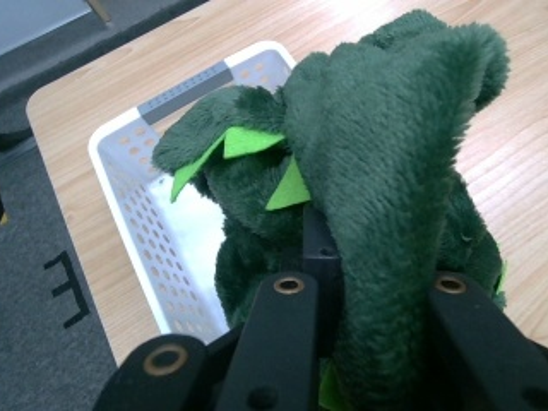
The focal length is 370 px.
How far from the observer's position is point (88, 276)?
0.342 m

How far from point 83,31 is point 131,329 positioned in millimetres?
1332

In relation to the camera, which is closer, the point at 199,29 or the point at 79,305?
the point at 199,29

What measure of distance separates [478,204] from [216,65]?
246mm

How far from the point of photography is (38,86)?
4.210 ft

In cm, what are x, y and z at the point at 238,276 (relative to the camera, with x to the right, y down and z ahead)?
(-1.2, 2.4, 12.9)

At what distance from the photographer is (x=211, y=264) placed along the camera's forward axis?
323 millimetres

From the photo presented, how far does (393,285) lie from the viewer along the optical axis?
0.235ft

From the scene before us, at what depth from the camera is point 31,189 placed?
1.141 meters

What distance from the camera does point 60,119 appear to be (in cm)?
41.6

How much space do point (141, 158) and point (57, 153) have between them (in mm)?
125

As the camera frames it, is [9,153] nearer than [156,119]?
No

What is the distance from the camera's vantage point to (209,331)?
289mm

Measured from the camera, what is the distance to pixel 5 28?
1.226 metres

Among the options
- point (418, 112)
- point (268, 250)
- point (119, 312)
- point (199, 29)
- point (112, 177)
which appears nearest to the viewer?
point (418, 112)

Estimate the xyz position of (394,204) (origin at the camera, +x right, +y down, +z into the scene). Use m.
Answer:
(0.024, 0.000, 0.071)

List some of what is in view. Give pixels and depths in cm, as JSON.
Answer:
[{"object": "white basket", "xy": [131, 172], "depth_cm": 33.4}, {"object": "plush toy", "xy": [384, 172], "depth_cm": 7.2}]

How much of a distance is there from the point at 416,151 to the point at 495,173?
0.946 ft
